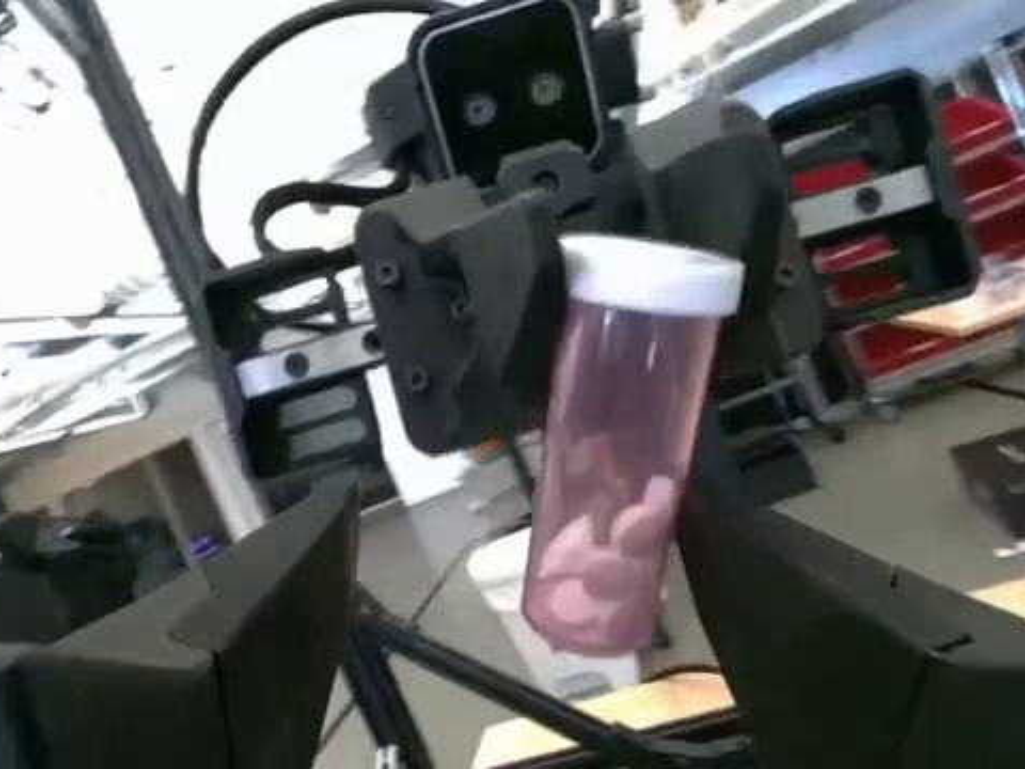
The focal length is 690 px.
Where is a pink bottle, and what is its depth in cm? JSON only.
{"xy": [652, 289], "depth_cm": 9.2}
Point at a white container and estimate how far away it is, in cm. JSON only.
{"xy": [577, 676], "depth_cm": 240.4}
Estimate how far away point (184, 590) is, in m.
0.068
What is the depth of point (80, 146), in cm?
299.0
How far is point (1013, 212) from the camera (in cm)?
371.0
